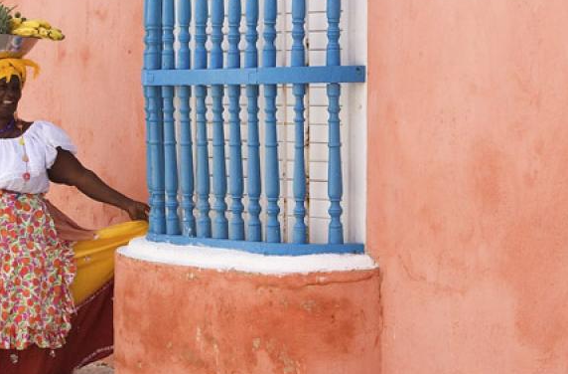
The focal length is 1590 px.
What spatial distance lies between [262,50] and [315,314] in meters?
0.95

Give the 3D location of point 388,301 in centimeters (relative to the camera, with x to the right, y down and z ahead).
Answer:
(37, 40, 558)

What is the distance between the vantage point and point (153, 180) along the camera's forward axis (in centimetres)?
613

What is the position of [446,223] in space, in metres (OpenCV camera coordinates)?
(0.54, 0.12, 5.33)

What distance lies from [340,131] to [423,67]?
419 millimetres

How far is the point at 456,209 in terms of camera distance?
5293mm

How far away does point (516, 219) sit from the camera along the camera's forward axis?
5.10 meters

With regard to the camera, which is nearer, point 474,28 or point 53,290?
point 474,28

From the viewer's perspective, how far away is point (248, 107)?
18.7ft

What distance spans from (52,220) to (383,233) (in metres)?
1.52

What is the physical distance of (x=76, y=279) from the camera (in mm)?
6454

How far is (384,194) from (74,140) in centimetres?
193

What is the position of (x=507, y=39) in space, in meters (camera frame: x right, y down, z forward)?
(0.71, -0.47, 5.08)

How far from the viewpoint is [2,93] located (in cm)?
619

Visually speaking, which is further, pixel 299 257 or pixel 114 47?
pixel 114 47

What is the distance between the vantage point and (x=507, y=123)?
5.10 meters

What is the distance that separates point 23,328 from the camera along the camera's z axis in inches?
245

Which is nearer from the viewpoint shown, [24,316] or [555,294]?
[555,294]

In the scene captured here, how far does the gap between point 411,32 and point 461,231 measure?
694 mm

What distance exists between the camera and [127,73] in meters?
6.70

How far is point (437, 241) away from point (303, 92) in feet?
2.32
